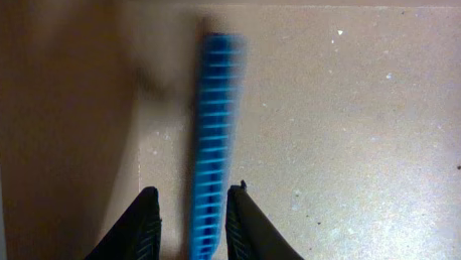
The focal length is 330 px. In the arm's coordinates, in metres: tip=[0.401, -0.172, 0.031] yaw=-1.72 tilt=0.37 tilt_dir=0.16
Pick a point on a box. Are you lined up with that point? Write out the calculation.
Box: pixel (363, 151)
Where the gripper would land: (204, 162)
Offset right in the picture ≈ 0.062 m
Offset up in the picture ≈ 0.007 m
Picture right, in the arm's axes = (cos(yaw), sin(yaw)) = (cos(-1.72), sin(-1.72)) = (-0.149, -0.989)
Picture up, in the arm's axes = (-sin(yaw), cos(yaw)) = (0.989, -0.149)
Move = offset right × picture right + offset up × picture up = 0.062 × (-0.149, -0.989) + 0.007 × (0.989, -0.149) = (-0.002, -0.062) m
Target = tip + move = (0.401, -0.172) + (-0.002, -0.062) = (0.399, -0.234) m
Length of the move = √((-0.002)² + (-0.062)²) = 0.062 m
Lined up (within 0.02 m)? 0.062 ≥ 0.02, so no
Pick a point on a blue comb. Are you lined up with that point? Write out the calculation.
Blue comb: pixel (222, 46)
Where the gripper would land: (204, 162)
Offset right in the picture ≈ 0.007 m
Offset up in the picture ≈ 0.047 m
Picture right, in the arm's axes = (cos(yaw), sin(yaw)) = (cos(-1.72), sin(-1.72)) = (-0.149, -0.989)
Picture up, in the arm's axes = (-sin(yaw), cos(yaw)) = (0.989, -0.149)
Move = offset right × picture right + offset up × picture up = 0.007 × (-0.149, -0.989) + 0.047 × (0.989, -0.149) = (0.045, -0.014) m
Target = tip + move = (0.401, -0.172) + (0.045, -0.014) = (0.446, -0.186) m
Length of the move = √(0.045² + (-0.014)²) = 0.047 m
Lined up (within 0.02 m)? 0.047 ≥ 0.02, so no
